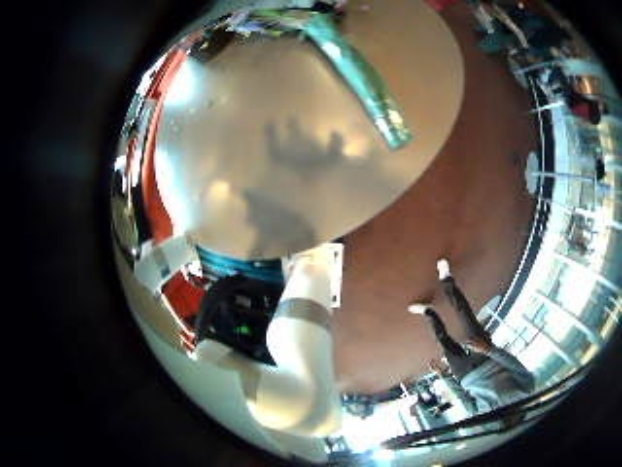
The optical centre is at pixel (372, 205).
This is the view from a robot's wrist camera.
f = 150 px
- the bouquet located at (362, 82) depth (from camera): 16.1 centimeters
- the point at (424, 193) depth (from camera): 110.3 centimeters
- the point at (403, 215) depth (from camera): 110.2 centimeters
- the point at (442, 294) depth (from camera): 136.7 centimeters
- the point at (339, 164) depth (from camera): 21.0 centimeters
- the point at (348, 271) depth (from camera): 110.5 centimeters
